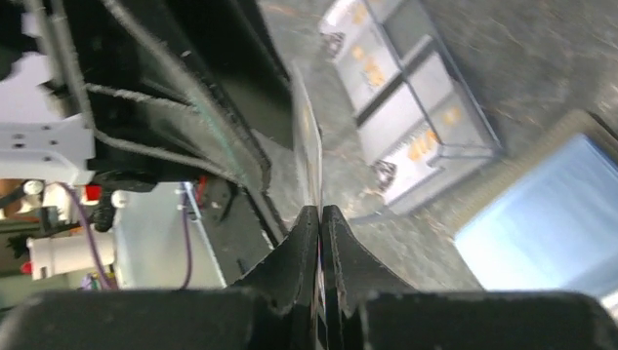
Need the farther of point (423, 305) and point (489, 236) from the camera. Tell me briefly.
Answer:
Point (489, 236), I'd say.
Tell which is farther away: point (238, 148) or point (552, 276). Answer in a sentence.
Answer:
The more distant is point (552, 276).
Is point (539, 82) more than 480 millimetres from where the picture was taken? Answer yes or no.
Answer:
no
